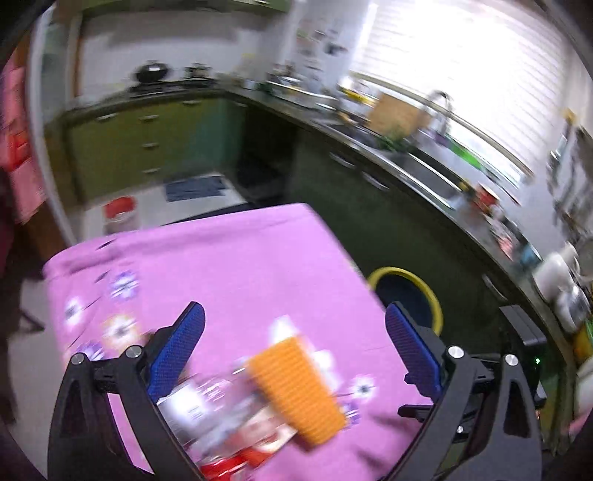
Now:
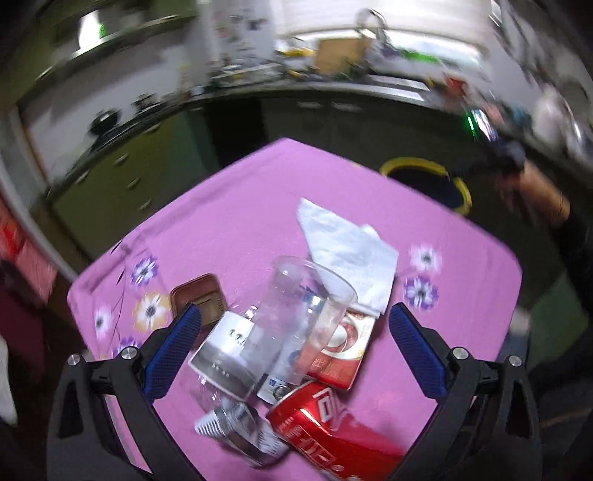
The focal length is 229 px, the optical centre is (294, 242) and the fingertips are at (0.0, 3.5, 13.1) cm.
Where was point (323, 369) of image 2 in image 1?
[244, 450]
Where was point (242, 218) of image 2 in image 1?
[227, 282]
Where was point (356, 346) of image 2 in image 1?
[272, 445]
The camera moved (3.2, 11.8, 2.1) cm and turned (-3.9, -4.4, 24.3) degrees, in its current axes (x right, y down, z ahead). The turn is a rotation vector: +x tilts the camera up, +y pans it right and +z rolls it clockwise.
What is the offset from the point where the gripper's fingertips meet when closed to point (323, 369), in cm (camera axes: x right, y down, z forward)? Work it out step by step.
Same point in image 1: (244, 450)
Lens distortion: too large to triangulate
Depth by eye ≈ 17.0 cm
Right of the camera ≈ 2.5 cm
Down from the camera ≈ 10.7 cm
From the fingertips = (right, down, depth) − fingertips = (2.5, 10.7, 17.0) − (0.0, 3.5, 13.1) = (2.5, 7.2, 3.9) cm
If I closed now, would that point be between the fingertips? no
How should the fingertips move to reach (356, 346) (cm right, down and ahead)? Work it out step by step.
Same point in image 1: (272, 445)
Lens distortion: too large to triangulate
Depth by eye ≈ 18.0 cm
Right of the camera ≈ 5.4 cm
Down from the camera ≈ 9.0 cm
From the fingertips = (right, down, depth) − fingertips = (5.4, 9.0, 18.0) − (0.0, 3.5, 13.1) = (5.4, 5.5, 4.9) cm
If I closed now, would that point be between the fingertips? no
